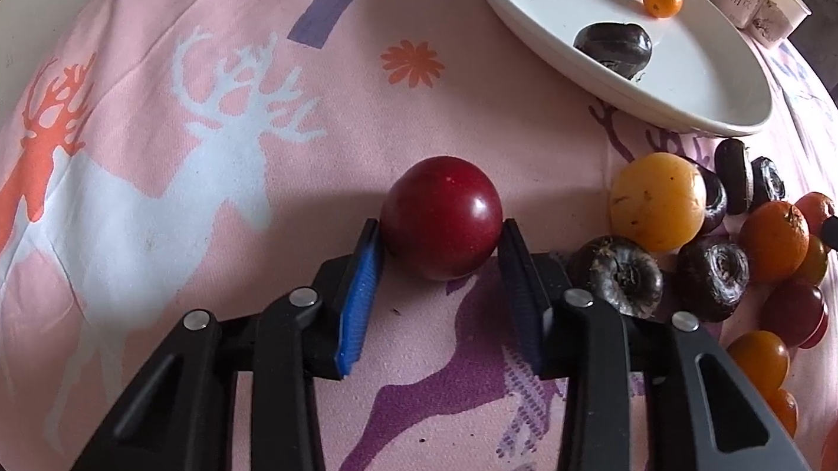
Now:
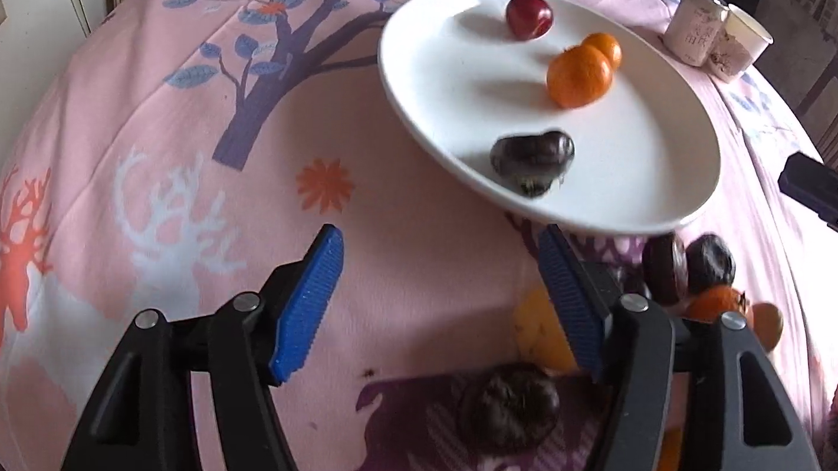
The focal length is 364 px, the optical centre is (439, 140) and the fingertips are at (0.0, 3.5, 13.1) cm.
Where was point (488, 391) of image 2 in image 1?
[598, 259]
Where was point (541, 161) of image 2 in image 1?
[625, 46]
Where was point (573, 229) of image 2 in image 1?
[656, 118]
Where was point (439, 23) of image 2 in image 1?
out of view
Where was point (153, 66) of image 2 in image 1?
out of view
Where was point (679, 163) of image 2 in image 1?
[734, 94]
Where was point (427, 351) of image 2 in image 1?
[523, 226]
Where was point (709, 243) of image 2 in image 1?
[766, 165]
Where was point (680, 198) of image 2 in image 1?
[741, 117]
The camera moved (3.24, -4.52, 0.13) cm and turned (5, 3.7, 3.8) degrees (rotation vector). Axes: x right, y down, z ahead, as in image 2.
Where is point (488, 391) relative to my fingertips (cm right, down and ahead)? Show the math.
Match in image 1: (598, 259)
Lens distortion: too large to triangulate
Depth by eye: about 10.9 cm
Right of the camera: about 1.8 cm
Down from the camera: about 9.2 cm
Offset = (right, down, depth) - fingertips = (1.8, 9.2, 10.9) - (0.0, 3.5, 13.1) = (1.8, 5.7, -2.2) cm
Between the fingers? no
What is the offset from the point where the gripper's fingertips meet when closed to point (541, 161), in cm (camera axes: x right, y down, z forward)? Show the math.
Match in image 1: (625, 46)
Lens distortion: too large to triangulate
Depth by eye: about 16.7 cm
Right of the camera = (x - centre x) * depth / focal length = (541 - 439) * 16.7 / 364 = 4.7 cm
Down from the camera = (y - centre y) * depth / focal length = (161 - 140) * 16.7 / 364 = 1.0 cm
Offset = (right, down, depth) - fingertips = (4.7, 1.0, 16.7) - (0.0, 3.5, 13.1) = (4.7, -2.5, 3.6) cm
Between the fingers? no
